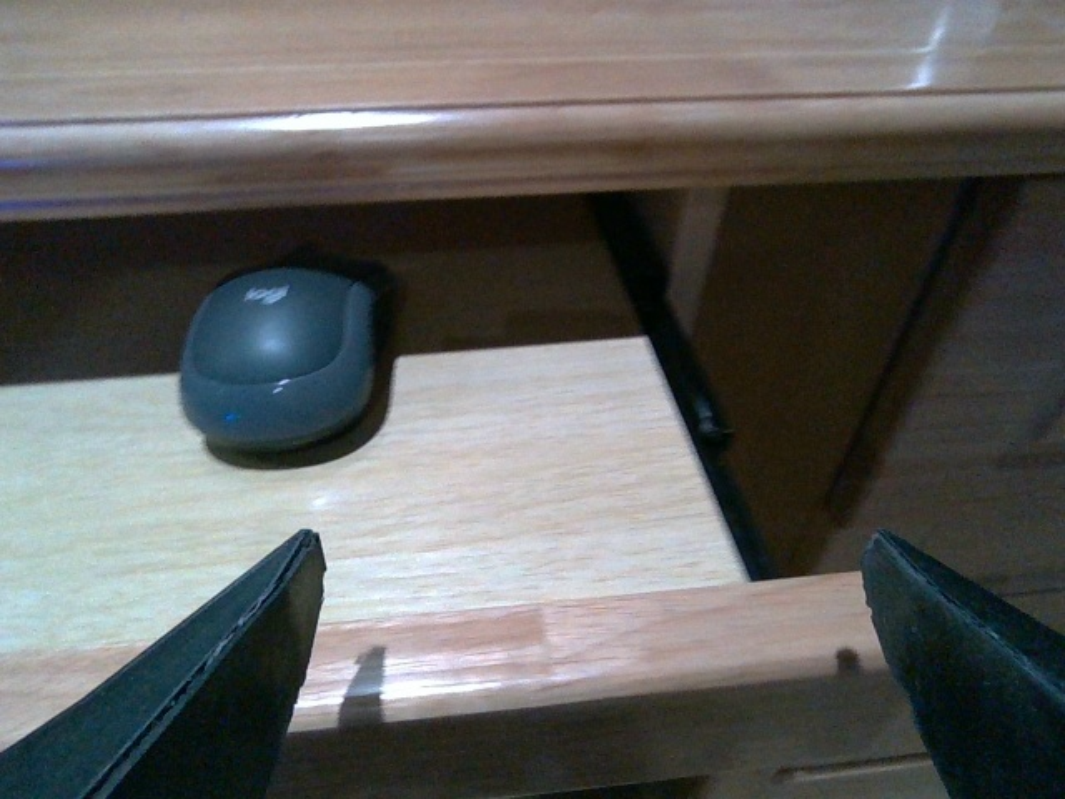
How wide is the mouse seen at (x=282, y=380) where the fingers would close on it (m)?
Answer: 0.054 metres
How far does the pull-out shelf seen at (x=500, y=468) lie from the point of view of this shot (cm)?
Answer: 19.0 centimetres
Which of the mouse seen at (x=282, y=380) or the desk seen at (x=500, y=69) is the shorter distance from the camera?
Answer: the mouse
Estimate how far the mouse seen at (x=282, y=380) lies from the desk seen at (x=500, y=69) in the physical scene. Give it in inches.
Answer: 4.7 inches
